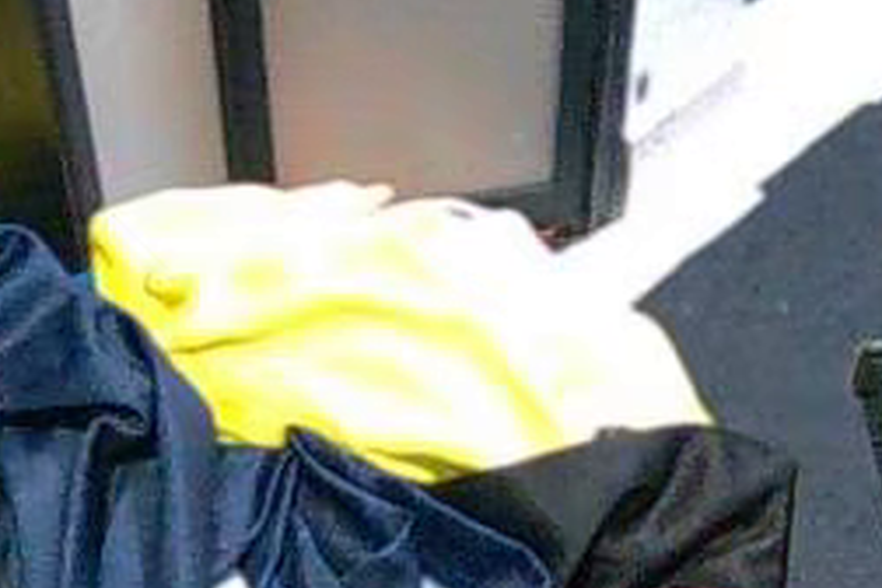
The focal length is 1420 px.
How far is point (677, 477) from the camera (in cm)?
39.8
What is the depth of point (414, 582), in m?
0.398
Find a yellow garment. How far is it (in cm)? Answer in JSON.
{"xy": [411, 330], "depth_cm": 43.4}
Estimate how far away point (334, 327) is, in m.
0.441
